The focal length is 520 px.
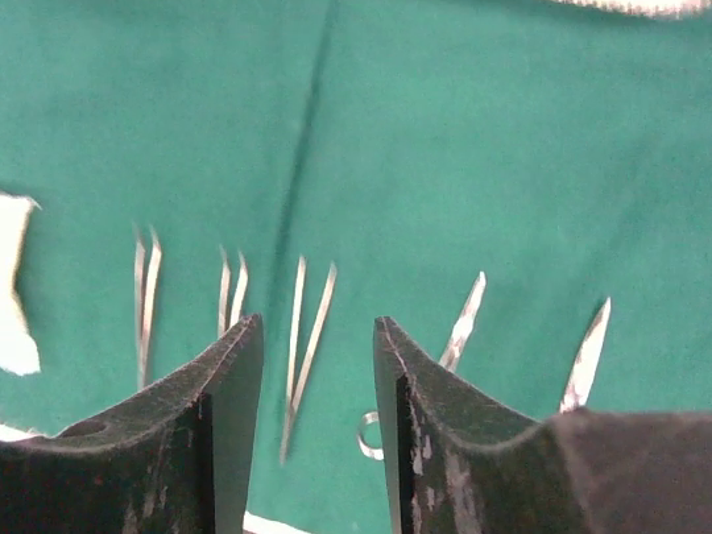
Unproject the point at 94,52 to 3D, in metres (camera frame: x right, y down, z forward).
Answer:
(-0.143, -0.118, 0.273)

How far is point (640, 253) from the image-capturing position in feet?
0.83

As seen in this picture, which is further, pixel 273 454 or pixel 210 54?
pixel 273 454

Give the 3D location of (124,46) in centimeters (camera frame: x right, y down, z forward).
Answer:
(-12.5, -11.9, 27.0)

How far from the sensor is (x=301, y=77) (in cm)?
25.8

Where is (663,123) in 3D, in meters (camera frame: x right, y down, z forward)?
(0.139, -0.065, 0.236)

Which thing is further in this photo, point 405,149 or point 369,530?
point 369,530

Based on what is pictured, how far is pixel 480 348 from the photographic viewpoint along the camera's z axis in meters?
0.28

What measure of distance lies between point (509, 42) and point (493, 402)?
0.20 meters

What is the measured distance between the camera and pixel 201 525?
3.23 inches

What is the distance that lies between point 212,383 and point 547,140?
0.21 metres

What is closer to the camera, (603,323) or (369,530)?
(603,323)

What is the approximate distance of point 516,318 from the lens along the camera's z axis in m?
0.27

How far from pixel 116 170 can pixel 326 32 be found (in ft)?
0.47

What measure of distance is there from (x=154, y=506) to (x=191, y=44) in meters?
0.26

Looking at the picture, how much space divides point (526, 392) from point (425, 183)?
0.12 m

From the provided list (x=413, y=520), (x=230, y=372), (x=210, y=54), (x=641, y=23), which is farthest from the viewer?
(x=210, y=54)

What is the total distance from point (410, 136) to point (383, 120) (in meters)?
0.02

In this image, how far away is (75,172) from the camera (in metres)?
0.29

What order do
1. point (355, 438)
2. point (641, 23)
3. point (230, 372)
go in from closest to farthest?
point (230, 372)
point (641, 23)
point (355, 438)

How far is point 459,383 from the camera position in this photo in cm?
9.5

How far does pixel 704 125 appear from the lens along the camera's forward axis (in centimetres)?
23.4

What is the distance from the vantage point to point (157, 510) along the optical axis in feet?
0.21
